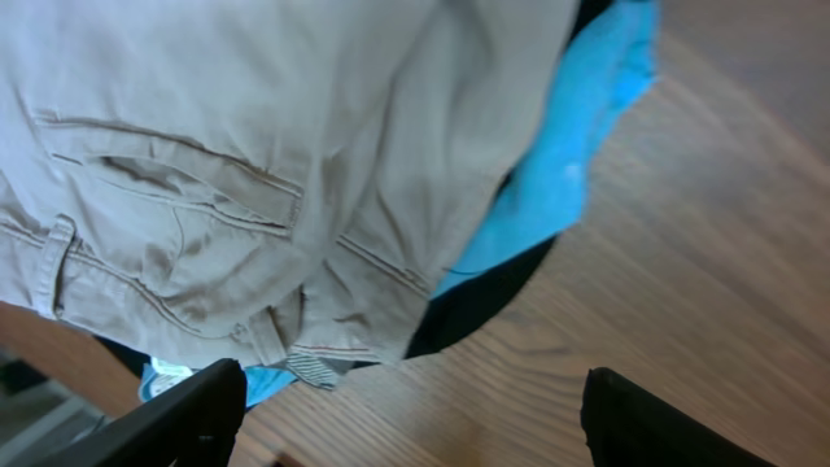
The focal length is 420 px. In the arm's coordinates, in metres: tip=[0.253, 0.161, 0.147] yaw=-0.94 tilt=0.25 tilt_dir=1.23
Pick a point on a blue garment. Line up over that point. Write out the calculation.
Blue garment: pixel (571, 169)
Going straight down, the gripper lands at: (448, 249)
Error right in the picture ≈ 0.055 m
Error up in the picture ≈ 0.038 m
Picture right, in the arm's axes = (cos(yaw), sin(yaw)) = (cos(-0.94), sin(-0.94)) = (0.590, -0.808)
Picture up, in the arm's axes = (-sin(yaw), cos(yaw)) = (0.808, 0.590)
Move = error right × picture right + error up × picture up = 0.055 × (0.590, -0.808) + 0.038 × (0.808, 0.590) = (0.063, -0.022) m
Target = tip + move = (0.253, 0.161) + (0.063, -0.022) = (0.316, 0.139) m
Distance to move = √(0.063² + (-0.022)²) = 0.067 m
Lined up before moving (within 0.02 m)? 0.067 ≥ 0.02, so no
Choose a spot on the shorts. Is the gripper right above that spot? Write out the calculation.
Shorts: pixel (221, 169)
Going straight down, the gripper lands at: (448, 249)
Error right in the picture ≈ -0.095 m
Error up in the picture ≈ 0.038 m
Picture right, in the arm's axes = (cos(yaw), sin(yaw)) = (cos(-0.94), sin(-0.94)) = (0.590, -0.808)
Picture up, in the arm's axes = (-sin(yaw), cos(yaw)) = (0.808, 0.590)
Move = error right × picture right + error up × picture up = -0.095 × (0.590, -0.808) + 0.038 × (0.808, 0.590) = (-0.025, 0.099) m
Target = tip + move = (0.253, 0.161) + (-0.025, 0.099) = (0.228, 0.260) m
Distance to move = √((-0.025)² + 0.099²) = 0.102 m
Lined up (within 0.02 m)? 0.102 ≥ 0.02, so no
